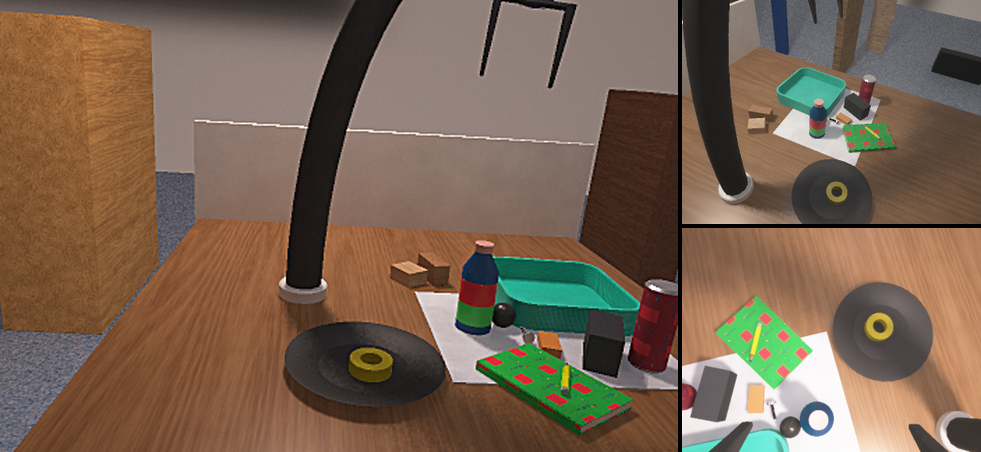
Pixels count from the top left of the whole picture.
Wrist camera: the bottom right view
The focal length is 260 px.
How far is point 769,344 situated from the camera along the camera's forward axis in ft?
1.838

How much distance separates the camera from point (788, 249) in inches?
25.13

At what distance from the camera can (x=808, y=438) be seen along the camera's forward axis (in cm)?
53.4

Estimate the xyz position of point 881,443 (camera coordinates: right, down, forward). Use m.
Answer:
(0.108, 0.222, 0.551)

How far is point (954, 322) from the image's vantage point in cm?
64.0

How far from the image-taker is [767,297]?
0.603m

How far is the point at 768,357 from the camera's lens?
1.815 ft

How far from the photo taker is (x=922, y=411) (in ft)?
1.897

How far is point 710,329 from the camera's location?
571 millimetres

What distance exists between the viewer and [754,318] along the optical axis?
57.0 centimetres
